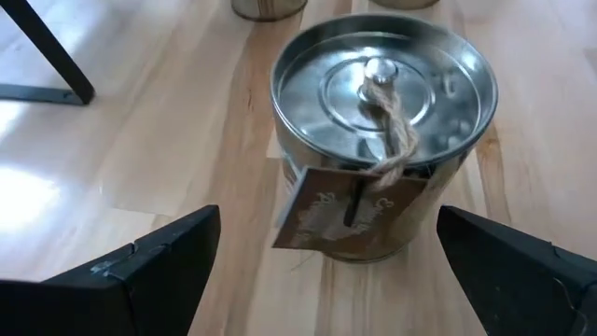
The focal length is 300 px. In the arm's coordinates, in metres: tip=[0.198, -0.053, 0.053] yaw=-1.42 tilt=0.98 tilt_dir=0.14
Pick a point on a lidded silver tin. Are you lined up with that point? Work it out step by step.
Lidded silver tin: pixel (381, 140)
Spot straight below the gripper: (328, 223)
Gap right in the image: about 0.014 m
Gap up in the image: about 0.012 m
Image right, in the arm's axes = (cos(yaw), sin(yaw)) = (cos(-1.42), sin(-1.42)) = (0.150, -0.989)
Image up, in the arm's axes = (-sin(yaw), cos(yaw)) = (0.989, 0.150)
Move = gap right * image right + gap up * image up = 0.014 * (0.150, -0.989) + 0.012 * (0.989, 0.150) = (0.014, -0.012) m
Target = tip + move = (0.198, -0.053) + (0.014, -0.012) = (0.212, -0.065) m
Distance to move = sqrt(0.014^2 + (-0.012)^2) = 0.018 m
Lined up (within 0.02 m)? 0.018 < 0.02, so yes
